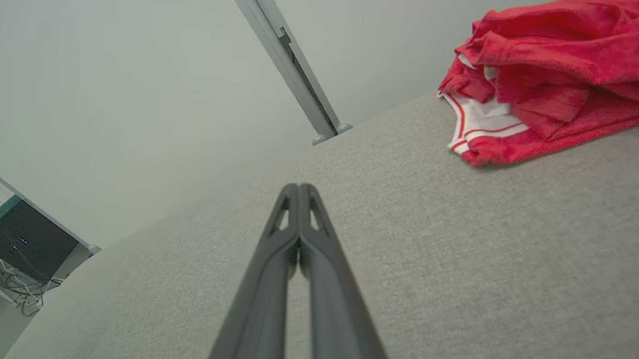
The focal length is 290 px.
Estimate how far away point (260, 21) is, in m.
0.612
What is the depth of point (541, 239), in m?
0.176
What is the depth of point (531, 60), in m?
0.189
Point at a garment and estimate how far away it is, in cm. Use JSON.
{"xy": [559, 66], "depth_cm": 18.7}
